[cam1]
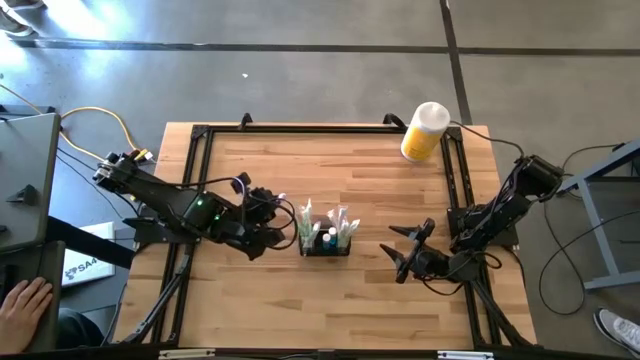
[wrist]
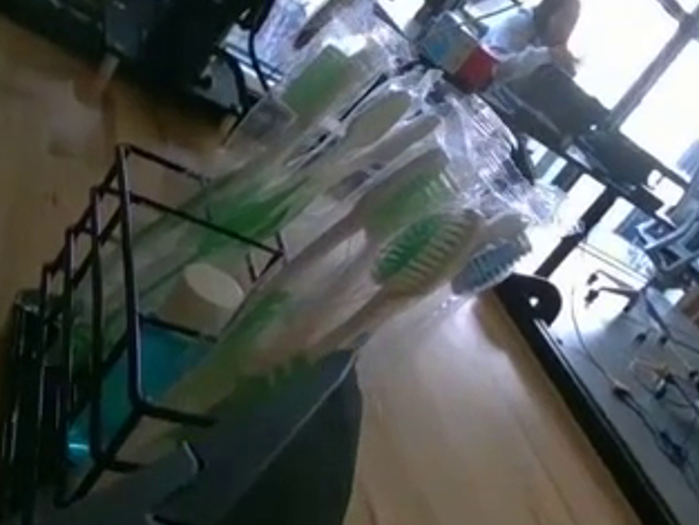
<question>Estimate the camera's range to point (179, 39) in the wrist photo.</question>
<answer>approx. 0.65 metres</answer>
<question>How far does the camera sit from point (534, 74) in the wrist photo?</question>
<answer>approx. 2.78 metres</answer>
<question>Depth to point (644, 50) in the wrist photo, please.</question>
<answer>approx. 3.97 metres</answer>
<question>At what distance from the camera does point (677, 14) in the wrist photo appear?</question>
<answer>approx. 3.90 metres</answer>
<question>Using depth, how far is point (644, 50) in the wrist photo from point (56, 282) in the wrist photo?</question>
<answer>approx. 4.25 metres</answer>
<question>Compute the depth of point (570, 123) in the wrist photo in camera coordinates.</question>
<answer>approx. 2.86 metres</answer>
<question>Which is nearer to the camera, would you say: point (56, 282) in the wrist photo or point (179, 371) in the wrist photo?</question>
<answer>point (179, 371) in the wrist photo</answer>
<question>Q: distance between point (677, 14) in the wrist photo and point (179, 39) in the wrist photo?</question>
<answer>approx. 4.03 metres</answer>
